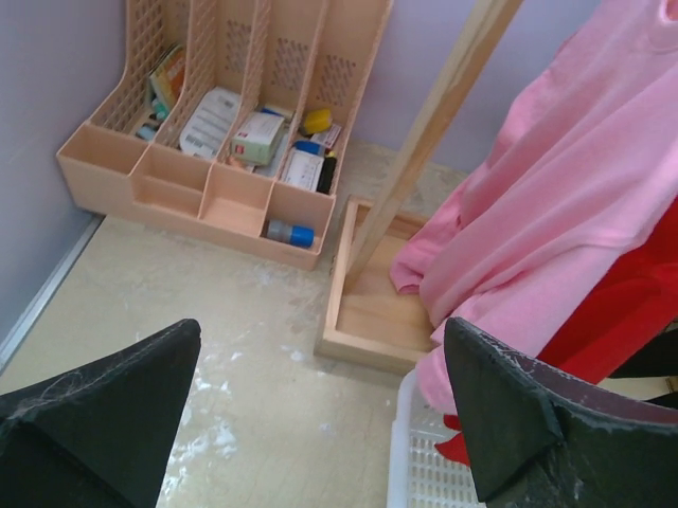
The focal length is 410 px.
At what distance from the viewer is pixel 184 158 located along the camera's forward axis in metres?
0.519

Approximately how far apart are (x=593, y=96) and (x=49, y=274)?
60.5 cm

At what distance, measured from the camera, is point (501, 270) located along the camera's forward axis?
318 millimetres

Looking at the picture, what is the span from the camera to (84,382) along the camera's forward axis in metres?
0.086

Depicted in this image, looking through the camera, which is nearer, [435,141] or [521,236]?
[521,236]

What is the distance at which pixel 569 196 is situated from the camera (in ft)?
0.790

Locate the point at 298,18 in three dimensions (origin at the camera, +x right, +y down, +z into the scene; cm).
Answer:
(-6.9, -35.7, 61.0)

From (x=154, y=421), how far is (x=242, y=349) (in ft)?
1.281

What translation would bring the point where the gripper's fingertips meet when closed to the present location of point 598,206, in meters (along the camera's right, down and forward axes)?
(0.139, -0.051, 0.062)

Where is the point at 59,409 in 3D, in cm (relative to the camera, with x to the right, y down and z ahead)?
(-5.2, 2.7, 7.4)

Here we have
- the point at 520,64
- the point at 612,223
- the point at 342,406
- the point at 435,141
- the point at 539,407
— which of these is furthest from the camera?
the point at 520,64

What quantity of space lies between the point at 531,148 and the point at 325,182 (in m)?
0.318

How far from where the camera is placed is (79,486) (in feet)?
0.261

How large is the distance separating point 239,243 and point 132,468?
46.4cm

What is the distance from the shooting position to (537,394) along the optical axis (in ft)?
0.261

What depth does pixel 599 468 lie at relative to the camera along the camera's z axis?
61 millimetres

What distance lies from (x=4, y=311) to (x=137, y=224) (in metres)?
0.172

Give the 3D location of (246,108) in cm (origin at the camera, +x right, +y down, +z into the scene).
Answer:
(-14.9, -22.7, 62.5)

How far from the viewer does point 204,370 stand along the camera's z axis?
46.4 cm

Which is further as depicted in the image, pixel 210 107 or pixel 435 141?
pixel 210 107

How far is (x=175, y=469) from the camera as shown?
0.405m

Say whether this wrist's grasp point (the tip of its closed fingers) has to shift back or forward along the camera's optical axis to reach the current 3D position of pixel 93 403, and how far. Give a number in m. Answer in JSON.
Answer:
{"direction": "back", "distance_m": 0.064}

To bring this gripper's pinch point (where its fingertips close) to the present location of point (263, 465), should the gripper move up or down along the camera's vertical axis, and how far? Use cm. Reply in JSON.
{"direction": "down", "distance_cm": 19.2}

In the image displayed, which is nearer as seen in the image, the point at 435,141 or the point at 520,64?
the point at 435,141

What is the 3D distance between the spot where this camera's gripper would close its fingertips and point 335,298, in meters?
0.354

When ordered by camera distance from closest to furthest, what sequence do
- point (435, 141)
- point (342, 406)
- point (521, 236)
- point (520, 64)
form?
point (521, 236) → point (435, 141) → point (342, 406) → point (520, 64)

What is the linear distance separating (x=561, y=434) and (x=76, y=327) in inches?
20.10
